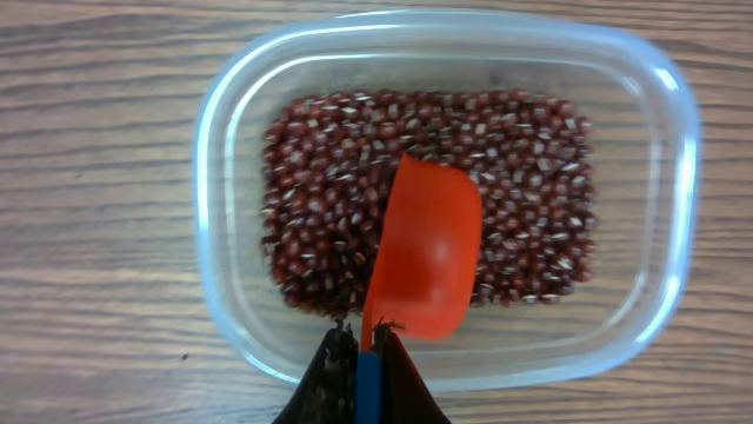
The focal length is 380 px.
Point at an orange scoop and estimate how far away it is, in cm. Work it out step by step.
Pixel: (425, 269)
Edge pixels: (379, 252), (474, 274)
Apparent size = √((474 - 379)² + (274 - 252)²) = 98 px
Physical size ≈ 3.4 cm
Depth = focal length × physical size / apparent size = 380 × 3.4 / 98 = 13.2 cm
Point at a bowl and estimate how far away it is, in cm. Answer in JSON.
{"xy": [421, 48], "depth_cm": 18.1}
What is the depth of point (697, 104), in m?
0.19
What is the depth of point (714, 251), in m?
0.21
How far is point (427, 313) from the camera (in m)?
0.12
